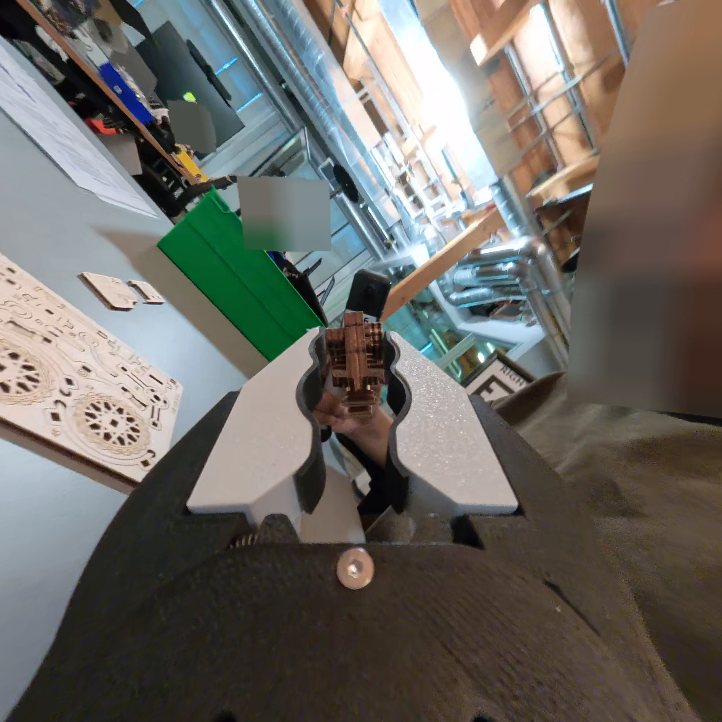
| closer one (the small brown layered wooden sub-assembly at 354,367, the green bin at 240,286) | The small brown layered wooden sub-assembly. |
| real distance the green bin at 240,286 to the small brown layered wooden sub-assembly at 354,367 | 1.1 feet. |
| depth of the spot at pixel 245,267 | 1.4 feet. |
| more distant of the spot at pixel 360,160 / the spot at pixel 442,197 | The spot at pixel 360,160. |
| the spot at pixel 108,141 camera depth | 7.8 feet. |
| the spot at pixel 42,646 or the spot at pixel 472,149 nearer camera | The spot at pixel 42,646. |
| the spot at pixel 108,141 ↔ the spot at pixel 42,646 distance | 11.3 feet. |
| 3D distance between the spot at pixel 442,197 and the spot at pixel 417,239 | 2.5 feet. |
